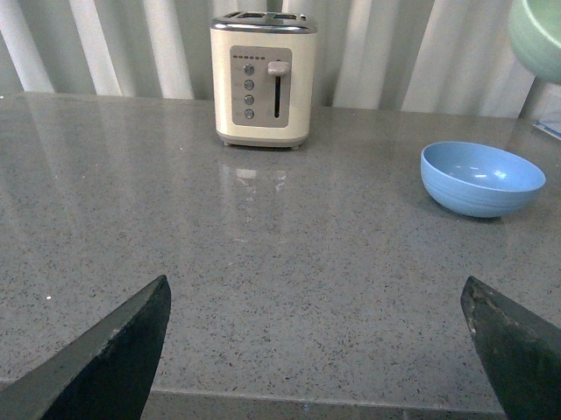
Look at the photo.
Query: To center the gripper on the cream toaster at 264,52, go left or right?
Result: Easy: left.
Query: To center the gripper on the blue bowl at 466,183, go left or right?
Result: Easy: right.
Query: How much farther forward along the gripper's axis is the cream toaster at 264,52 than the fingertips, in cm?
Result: Around 43.1 centimeters forward.
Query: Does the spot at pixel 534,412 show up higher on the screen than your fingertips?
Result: No.
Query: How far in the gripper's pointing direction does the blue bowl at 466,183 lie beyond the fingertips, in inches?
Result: It's 10.0 inches.
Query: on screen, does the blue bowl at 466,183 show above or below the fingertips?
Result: The blue bowl at 466,183 appears above the fingertips in the photo.
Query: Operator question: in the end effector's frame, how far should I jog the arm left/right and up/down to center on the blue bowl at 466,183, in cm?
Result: It's 18.6 centimeters right and 8.3 centimeters down.
